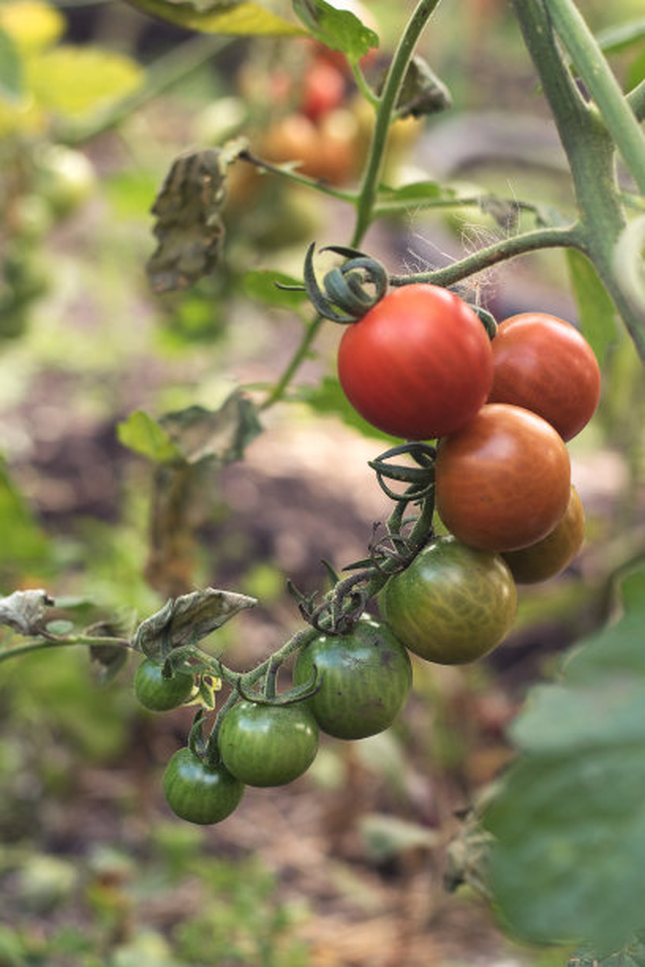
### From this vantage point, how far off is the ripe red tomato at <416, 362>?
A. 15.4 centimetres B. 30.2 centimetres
B

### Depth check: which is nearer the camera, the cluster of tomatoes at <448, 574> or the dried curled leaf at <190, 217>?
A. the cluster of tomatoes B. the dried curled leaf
A

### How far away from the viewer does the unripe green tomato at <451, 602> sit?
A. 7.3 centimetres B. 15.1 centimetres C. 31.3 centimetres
C

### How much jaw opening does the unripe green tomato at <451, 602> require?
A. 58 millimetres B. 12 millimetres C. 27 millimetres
C

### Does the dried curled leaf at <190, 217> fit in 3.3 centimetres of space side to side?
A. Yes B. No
A

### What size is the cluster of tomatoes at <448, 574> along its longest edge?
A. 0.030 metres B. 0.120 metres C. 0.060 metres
B

